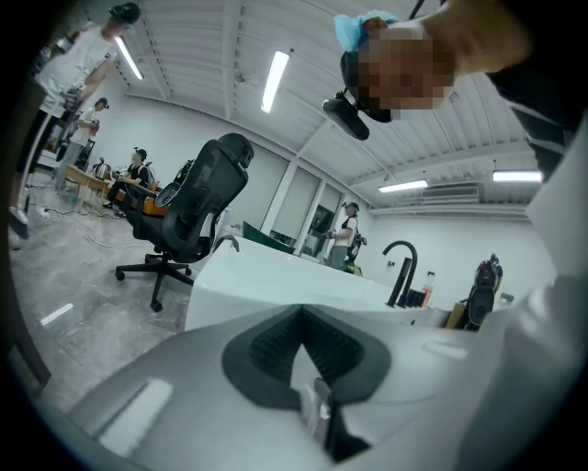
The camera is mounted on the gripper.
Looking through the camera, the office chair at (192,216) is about 67.7 centimetres away.
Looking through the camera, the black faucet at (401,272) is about 41.4 centimetres away.
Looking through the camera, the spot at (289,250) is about 271.5 centimetres away.
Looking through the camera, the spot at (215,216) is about 82.4 centimetres away.
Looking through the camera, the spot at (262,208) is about 314.2 centimetres away.
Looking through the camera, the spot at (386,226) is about 379.4 centimetres away.
